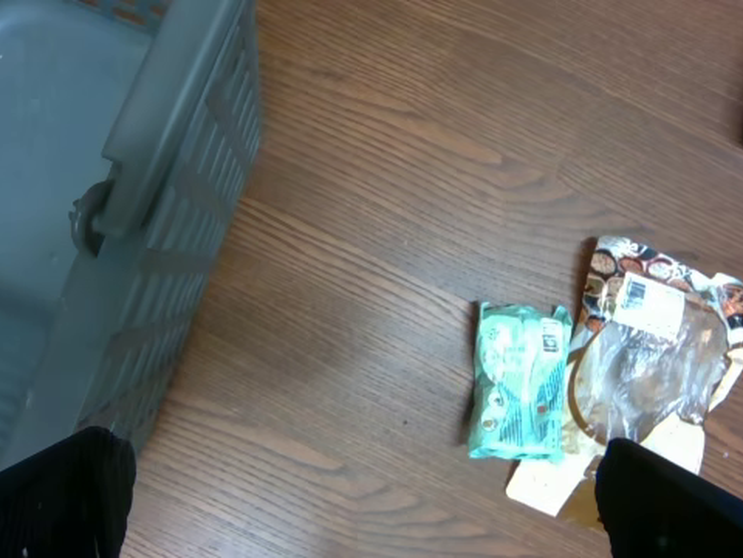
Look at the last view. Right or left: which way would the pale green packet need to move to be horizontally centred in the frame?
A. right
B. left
B
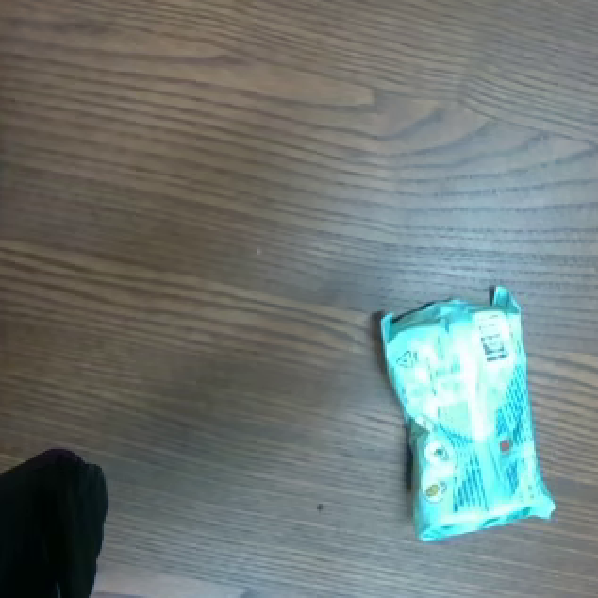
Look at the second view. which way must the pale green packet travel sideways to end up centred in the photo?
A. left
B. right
A
